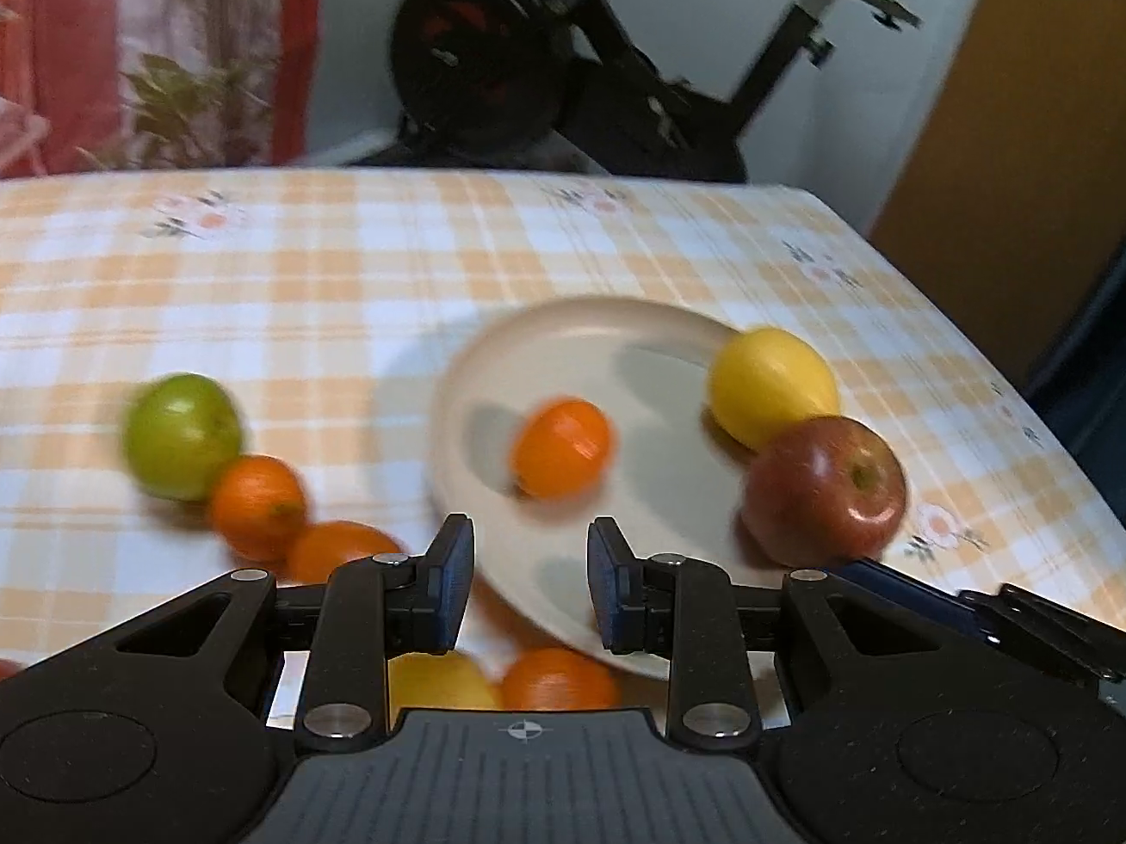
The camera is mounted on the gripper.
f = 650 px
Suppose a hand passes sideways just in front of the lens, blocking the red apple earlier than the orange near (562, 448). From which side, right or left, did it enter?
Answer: Right.
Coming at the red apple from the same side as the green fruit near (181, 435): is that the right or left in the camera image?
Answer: Left.
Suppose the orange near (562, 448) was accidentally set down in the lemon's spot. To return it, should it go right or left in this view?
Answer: Left.
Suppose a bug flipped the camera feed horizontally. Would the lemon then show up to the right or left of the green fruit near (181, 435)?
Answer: Left.
